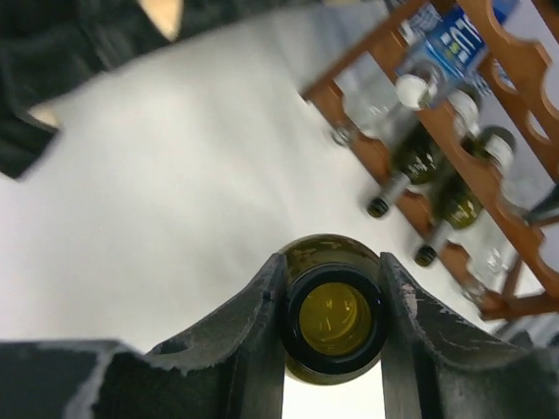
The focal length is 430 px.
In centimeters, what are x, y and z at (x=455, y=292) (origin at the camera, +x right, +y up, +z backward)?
(25.7, -12.2, -59.2)

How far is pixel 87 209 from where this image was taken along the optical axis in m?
0.381

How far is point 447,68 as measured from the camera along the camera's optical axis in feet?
1.301

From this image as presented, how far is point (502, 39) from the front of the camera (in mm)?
372

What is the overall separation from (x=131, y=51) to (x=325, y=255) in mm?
263

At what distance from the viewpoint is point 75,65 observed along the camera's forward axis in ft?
1.015

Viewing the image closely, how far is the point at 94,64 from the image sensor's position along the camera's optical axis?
12.49 inches

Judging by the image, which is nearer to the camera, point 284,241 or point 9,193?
point 9,193

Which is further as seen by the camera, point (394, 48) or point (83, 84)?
point (394, 48)

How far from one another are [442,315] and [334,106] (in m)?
0.472

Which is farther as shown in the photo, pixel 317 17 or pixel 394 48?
pixel 317 17

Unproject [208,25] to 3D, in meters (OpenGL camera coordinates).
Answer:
(-0.056, 0.149, -0.353)

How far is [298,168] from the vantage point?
512 mm

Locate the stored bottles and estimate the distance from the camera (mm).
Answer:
(408, 160), 545 mm

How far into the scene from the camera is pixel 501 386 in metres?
0.030

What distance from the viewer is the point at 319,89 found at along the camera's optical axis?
527 millimetres

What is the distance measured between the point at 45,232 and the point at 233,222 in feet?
0.527

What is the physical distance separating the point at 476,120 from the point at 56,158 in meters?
0.542
